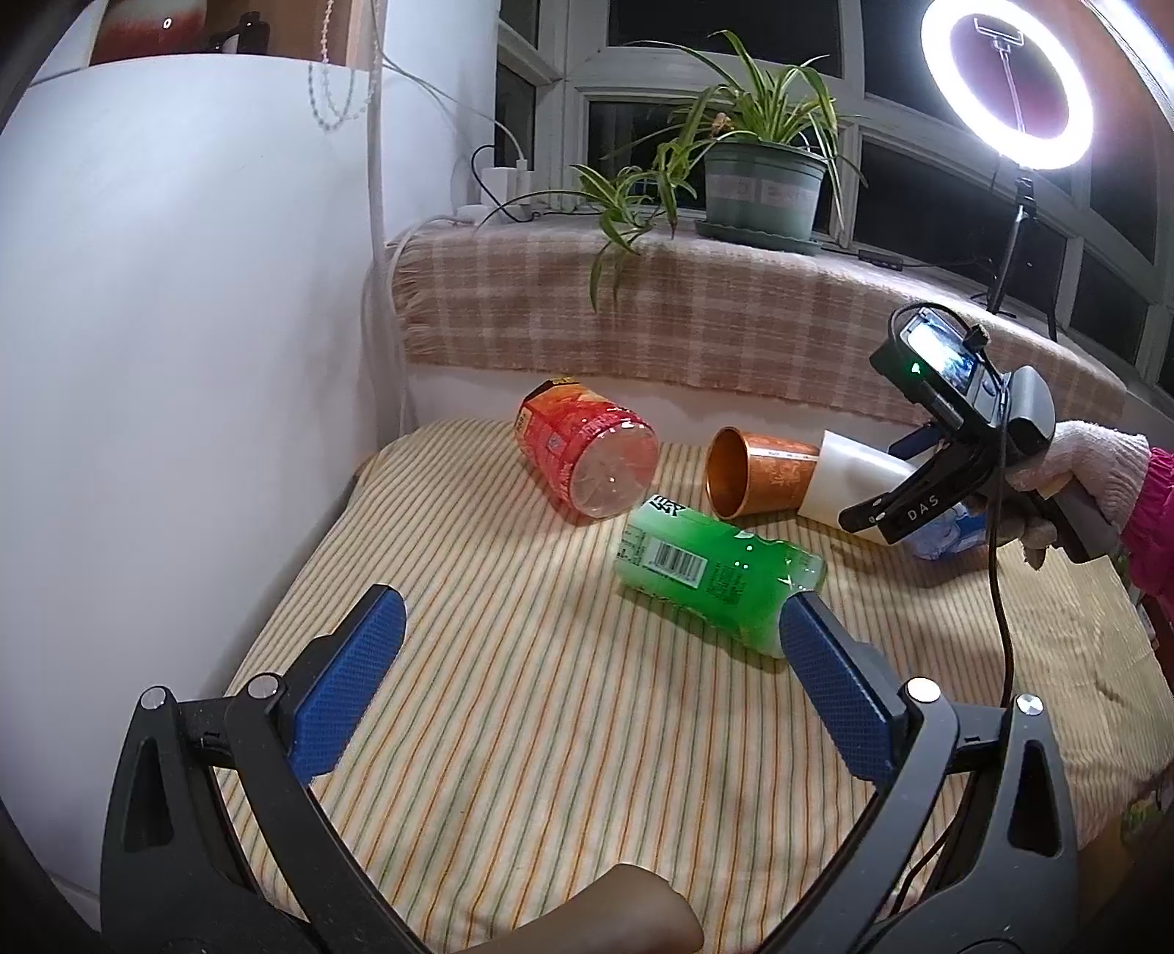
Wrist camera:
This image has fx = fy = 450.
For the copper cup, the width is 0.06 meters.
